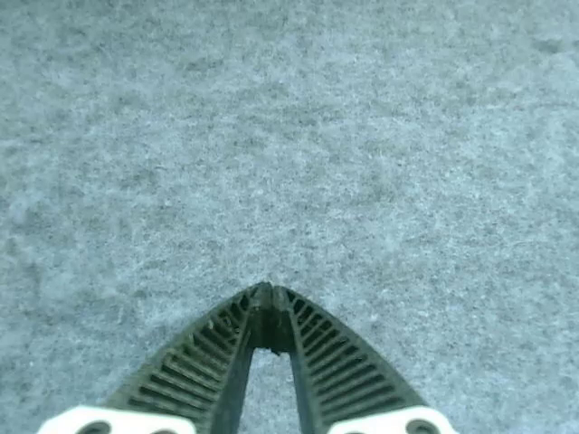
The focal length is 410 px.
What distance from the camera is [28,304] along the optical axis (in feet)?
0.50

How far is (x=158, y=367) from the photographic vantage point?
87 mm

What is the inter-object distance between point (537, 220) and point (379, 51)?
0.353 ft

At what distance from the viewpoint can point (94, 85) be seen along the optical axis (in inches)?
7.34

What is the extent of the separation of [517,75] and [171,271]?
0.19 metres

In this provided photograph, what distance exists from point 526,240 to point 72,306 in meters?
0.18

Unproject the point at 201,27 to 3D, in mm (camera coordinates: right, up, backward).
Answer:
(-48, 94, -202)

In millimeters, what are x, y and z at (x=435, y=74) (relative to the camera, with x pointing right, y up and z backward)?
(66, 70, -200)

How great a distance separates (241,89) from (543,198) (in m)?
0.14

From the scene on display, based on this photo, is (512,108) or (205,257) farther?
(512,108)

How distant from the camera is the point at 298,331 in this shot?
10.4cm

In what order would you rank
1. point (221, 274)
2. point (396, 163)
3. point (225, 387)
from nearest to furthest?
point (225, 387)
point (221, 274)
point (396, 163)

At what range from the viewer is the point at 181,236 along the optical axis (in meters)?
0.16

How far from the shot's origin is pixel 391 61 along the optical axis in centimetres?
20.2

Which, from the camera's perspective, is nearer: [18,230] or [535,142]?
[18,230]

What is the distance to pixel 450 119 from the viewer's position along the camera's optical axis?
19.1 centimetres

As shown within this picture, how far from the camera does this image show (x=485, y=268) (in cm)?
16.5

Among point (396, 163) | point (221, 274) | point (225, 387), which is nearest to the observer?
point (225, 387)

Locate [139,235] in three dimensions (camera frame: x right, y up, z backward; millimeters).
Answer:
(-63, -7, -162)

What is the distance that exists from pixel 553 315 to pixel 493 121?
0.293 ft

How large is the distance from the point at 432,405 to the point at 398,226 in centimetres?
6.8

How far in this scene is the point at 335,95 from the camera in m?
0.19
